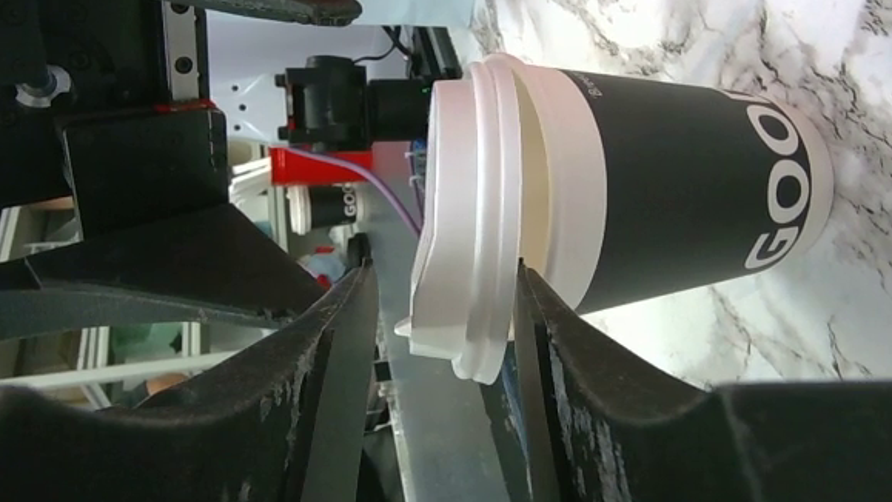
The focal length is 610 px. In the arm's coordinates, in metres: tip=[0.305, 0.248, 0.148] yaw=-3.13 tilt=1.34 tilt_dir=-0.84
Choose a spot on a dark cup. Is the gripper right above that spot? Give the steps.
Dark cup: at (666, 190)
Spot straight below the gripper: (592, 268)
Offset right in the picture: about 0.003 m
Offset up in the picture: about 0.021 m
Picture right, in the arm's axes = (cos(yaw), sin(yaw)) = (cos(-3.13), sin(-3.13)) = (-1.000, -0.012)
Picture up, in the arm's axes = (-sin(yaw), cos(yaw)) = (0.012, -1.000)
Move = offset right * picture right + offset up * picture up = 0.003 * (-1.000, -0.012) + 0.021 * (0.012, -1.000) = (-0.003, -0.021) m
Goal = tip + move = (0.305, 0.248) + (-0.003, -0.021) = (0.302, 0.227) m
Length of the move = sqrt((-0.003)^2 + (-0.021)^2) = 0.021 m
Lined up (within 0.02 m)? 0.021 >= 0.02, so no
